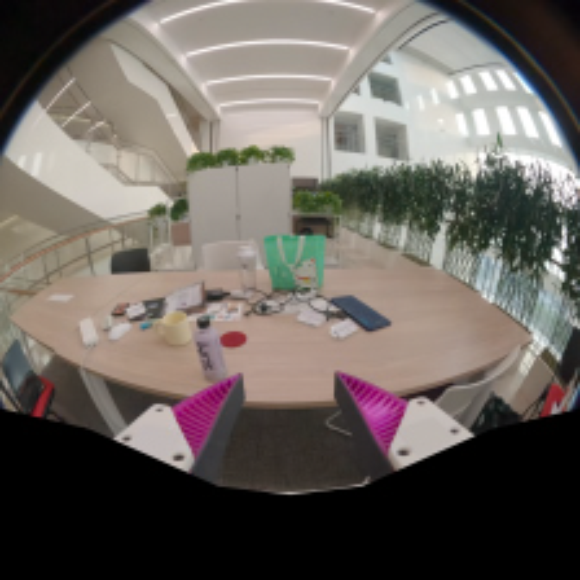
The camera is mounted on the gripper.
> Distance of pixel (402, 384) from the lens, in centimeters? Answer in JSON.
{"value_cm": 49.9}
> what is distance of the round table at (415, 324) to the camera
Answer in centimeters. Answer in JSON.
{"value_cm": 77.5}
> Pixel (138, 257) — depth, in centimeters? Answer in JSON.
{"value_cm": 174.1}
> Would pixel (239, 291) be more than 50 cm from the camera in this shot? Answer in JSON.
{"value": true}
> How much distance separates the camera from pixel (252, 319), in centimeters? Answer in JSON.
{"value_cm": 83.4}
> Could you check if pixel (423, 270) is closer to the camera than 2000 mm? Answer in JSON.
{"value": true}
